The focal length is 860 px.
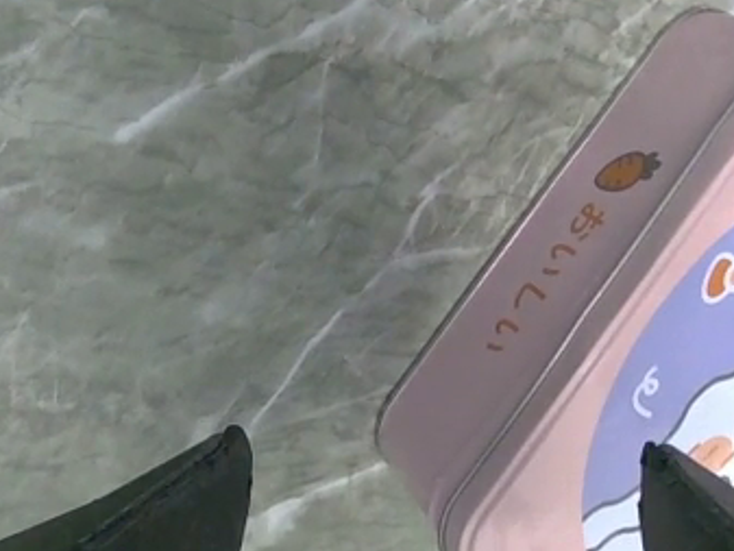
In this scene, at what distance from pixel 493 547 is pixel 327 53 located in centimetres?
13.8

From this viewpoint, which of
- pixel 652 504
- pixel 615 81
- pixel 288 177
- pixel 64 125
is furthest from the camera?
pixel 615 81

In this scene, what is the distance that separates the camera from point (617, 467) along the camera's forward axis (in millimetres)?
232

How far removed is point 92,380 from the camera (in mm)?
242

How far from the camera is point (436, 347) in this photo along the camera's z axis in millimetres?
269

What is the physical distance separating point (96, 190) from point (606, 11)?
0.495 feet

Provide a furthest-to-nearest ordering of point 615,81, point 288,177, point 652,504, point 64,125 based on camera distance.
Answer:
point 615,81 → point 288,177 → point 64,125 → point 652,504

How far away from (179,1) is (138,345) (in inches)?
3.56

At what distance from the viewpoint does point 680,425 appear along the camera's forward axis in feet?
0.774

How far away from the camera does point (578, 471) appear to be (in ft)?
0.745

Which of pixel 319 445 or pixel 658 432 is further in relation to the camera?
pixel 319 445

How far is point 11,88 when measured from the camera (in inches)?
8.28

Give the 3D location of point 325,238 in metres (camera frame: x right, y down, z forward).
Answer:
(-0.011, -0.010, 0.249)

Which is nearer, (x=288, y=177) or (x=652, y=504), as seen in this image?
(x=652, y=504)

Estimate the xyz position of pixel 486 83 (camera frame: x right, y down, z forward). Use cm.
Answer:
(3.5, -5.5, 24.8)

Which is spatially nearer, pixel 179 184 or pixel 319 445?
pixel 179 184

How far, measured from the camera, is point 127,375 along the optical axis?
0.803 feet

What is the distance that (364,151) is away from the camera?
243 millimetres

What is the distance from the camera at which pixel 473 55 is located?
24.3cm

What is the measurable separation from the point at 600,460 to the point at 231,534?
0.123 meters

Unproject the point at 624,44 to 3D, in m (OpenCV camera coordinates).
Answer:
(0.078, -0.070, 0.257)

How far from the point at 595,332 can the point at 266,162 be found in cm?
9.8

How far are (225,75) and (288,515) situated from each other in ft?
0.461
